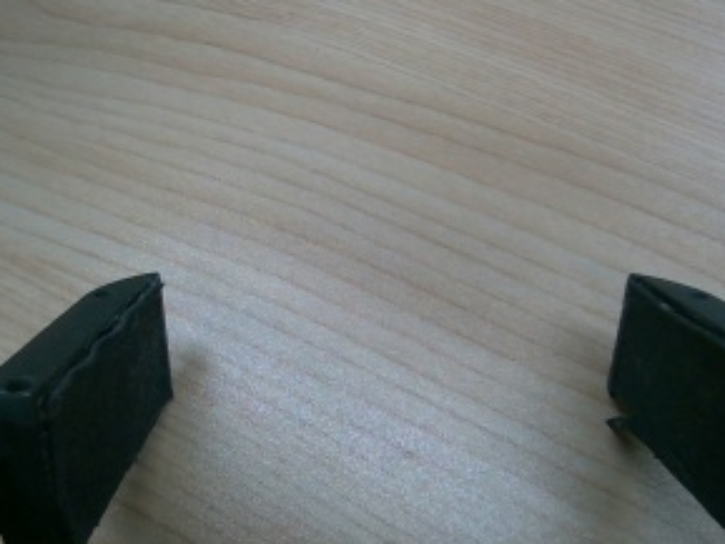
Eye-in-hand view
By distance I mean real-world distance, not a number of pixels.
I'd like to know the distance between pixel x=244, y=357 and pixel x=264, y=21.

Around 9.7 cm.

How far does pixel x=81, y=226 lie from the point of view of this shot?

Around 11.8 cm.

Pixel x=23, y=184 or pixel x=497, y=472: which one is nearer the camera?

Pixel x=497, y=472.

